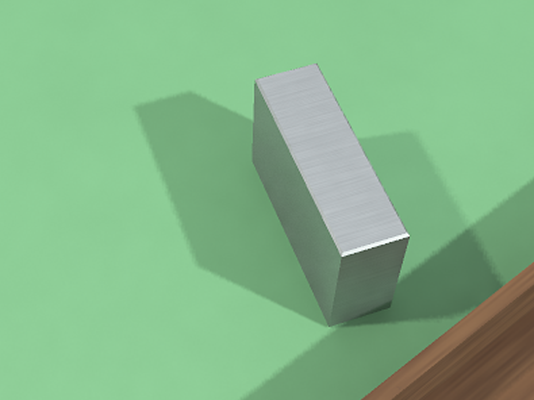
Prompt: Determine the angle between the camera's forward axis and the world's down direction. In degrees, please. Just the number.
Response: 36

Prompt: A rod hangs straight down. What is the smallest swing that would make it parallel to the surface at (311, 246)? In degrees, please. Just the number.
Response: 0

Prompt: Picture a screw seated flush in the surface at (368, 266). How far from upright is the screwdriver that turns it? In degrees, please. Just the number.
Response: 90

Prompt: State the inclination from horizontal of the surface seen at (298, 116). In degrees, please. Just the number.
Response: 0

